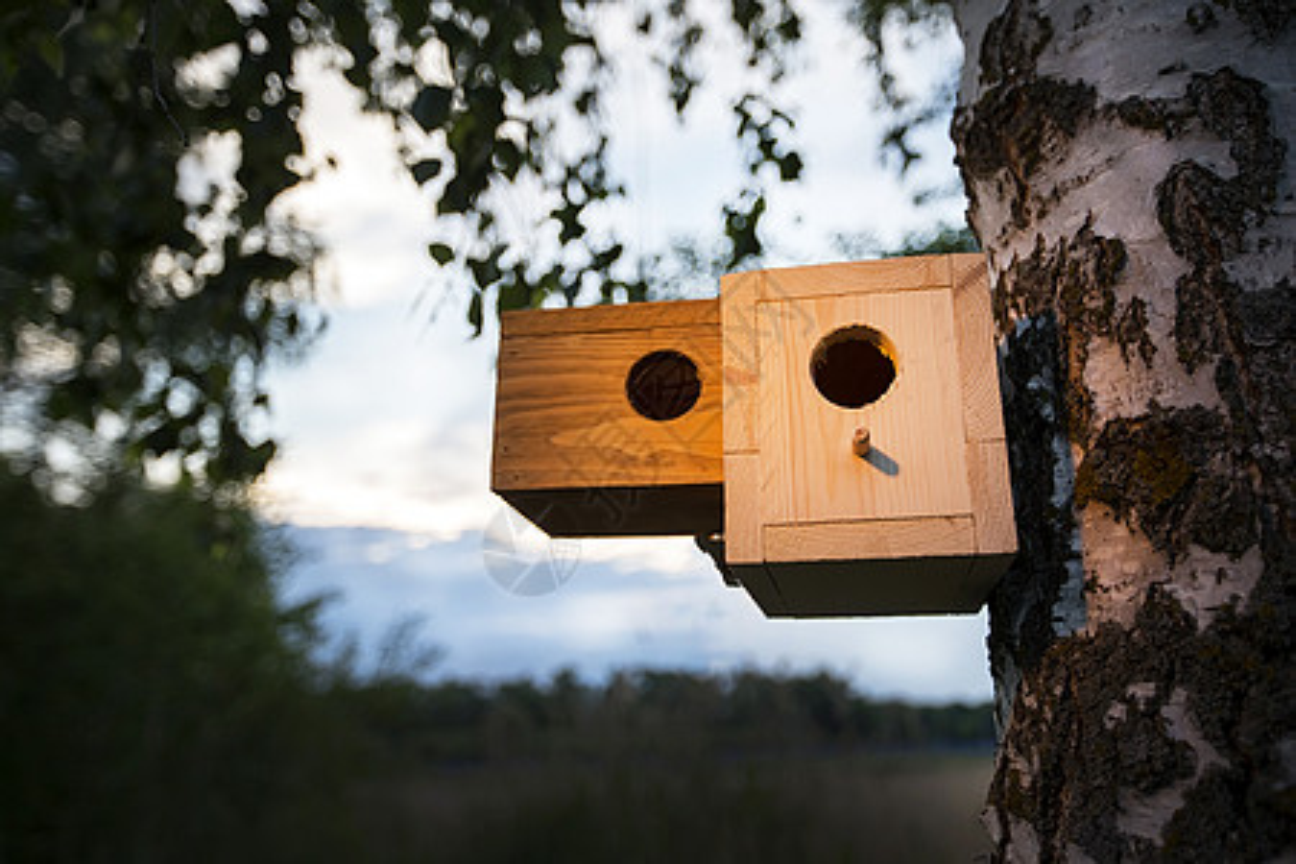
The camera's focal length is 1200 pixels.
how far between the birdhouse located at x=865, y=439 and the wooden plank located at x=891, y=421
Roughly 1.8 centimetres.

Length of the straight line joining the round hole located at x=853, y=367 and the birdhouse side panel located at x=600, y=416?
I get 18.9 centimetres.

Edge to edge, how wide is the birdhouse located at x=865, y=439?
Best guess: 16.9 centimetres.

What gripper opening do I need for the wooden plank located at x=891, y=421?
10.8 centimetres, roughly.

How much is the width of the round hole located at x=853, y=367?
I'd estimate 5.0 centimetres.

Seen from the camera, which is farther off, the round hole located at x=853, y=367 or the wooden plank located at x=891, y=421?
The round hole, it's more distant.

